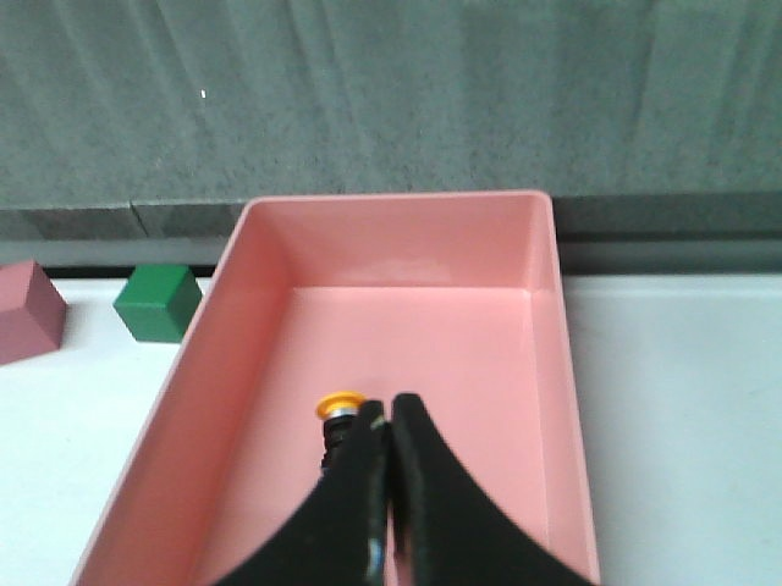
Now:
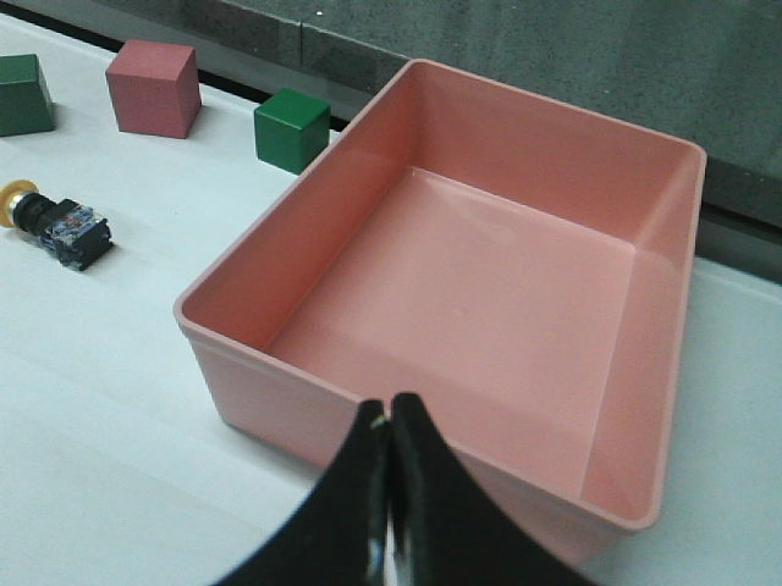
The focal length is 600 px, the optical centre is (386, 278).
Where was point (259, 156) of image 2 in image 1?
[137, 340]
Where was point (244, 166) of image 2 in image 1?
[126, 355]
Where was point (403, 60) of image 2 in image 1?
[242, 204]
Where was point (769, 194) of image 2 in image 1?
[623, 208]
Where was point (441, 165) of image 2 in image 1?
[321, 278]
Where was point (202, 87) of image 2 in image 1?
[60, 285]
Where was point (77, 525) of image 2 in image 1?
out of view
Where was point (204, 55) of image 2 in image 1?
[52, 255]
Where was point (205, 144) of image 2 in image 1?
[81, 347]
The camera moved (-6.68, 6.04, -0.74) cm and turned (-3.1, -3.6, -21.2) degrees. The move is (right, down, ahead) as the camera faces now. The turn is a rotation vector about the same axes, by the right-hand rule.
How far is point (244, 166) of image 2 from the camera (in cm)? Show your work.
Match in image 1: (126, 355)
Lens distortion: small
Without the rotation = (126, 355) rotated by (3.1, 3.6, 21.2) degrees = (165, 232)
Parallax in x = 165 − 244 = -79 px
Pixels from centre = 165 − 386 = -221 px
Depth = (focal length × move right − pixels from centre × move ahead) ÷ parallax = (600 × (-6.68) − (-221) × (-0.74)) ÷ (-79) = (-4008 − 163.54) ÷ (-79) = -4171.54 ÷ (-79) = 52.8 cm
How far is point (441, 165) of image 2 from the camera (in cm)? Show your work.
Match in image 1: (321, 278)
Lens distortion: small
Without the rotation = (321, 278) rotated by (3.1, 3.6, 21.2) degrees = (368, 230)
Parallax in x = 368 − 441 = -73 px
Pixels from centre = 368 − 386 = -18 px
Depth = (focal length × move right − pixels from centre × move ahead) ÷ parallax = (600 × (-6.68) − (-18) × (-0.74)) ÷ (-73) = (-4008 − 13.32) ÷ (-73) = -4021.32 ÷ (-73) = 55.1 cm
